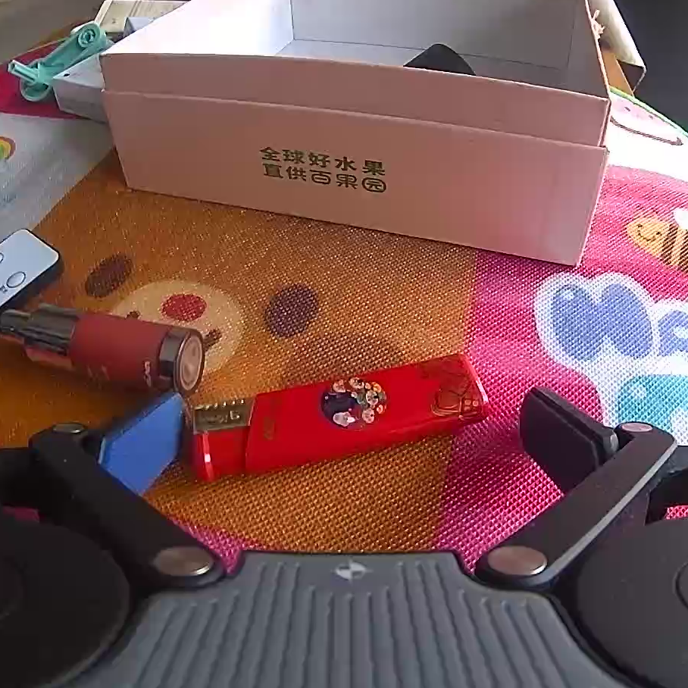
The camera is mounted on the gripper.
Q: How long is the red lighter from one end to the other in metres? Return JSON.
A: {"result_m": 0.081}
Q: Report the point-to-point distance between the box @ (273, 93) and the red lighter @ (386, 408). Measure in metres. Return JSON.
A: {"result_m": 0.114}
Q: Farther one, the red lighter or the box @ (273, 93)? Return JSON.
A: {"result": "box"}
